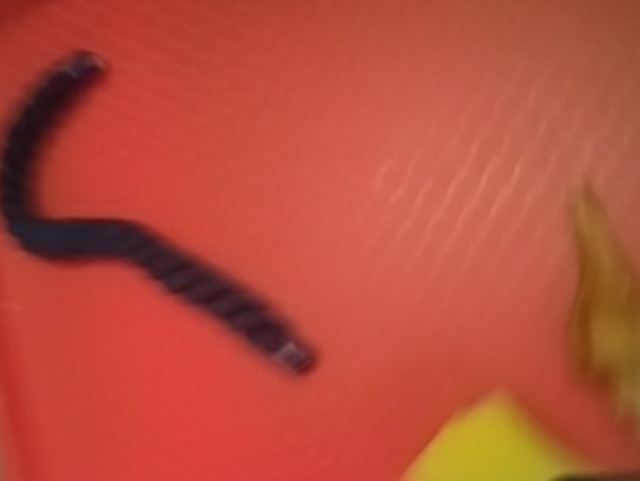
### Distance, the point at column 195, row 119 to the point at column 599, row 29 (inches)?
My estimate is 5.8 in.

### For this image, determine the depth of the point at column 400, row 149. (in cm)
Close to 26.3 cm.

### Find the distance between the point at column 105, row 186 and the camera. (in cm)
29.6 cm, roughly.

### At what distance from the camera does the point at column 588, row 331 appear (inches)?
I'd say 9.2 in.

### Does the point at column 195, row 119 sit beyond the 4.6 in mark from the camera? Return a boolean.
True

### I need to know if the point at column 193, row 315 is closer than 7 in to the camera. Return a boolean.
False

